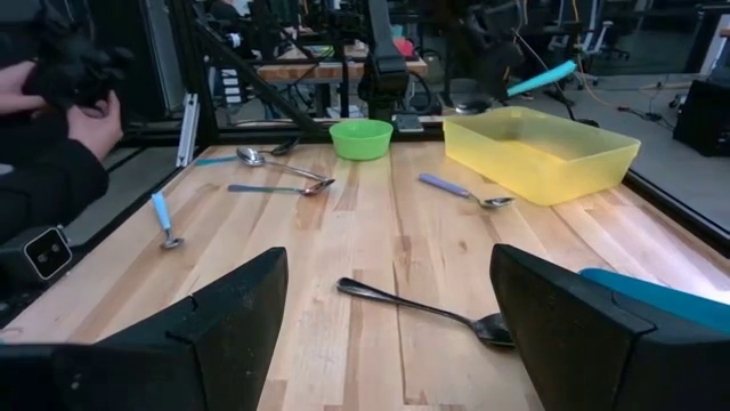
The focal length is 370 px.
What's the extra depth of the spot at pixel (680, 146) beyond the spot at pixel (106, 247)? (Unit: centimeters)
251.7 cm
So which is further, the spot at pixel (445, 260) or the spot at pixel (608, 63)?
the spot at pixel (608, 63)
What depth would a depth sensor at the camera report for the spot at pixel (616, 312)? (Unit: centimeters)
6.9 cm
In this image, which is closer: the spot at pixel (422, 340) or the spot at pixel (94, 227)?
the spot at pixel (422, 340)
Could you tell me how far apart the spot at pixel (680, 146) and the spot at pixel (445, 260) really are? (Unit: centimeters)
359.7 cm
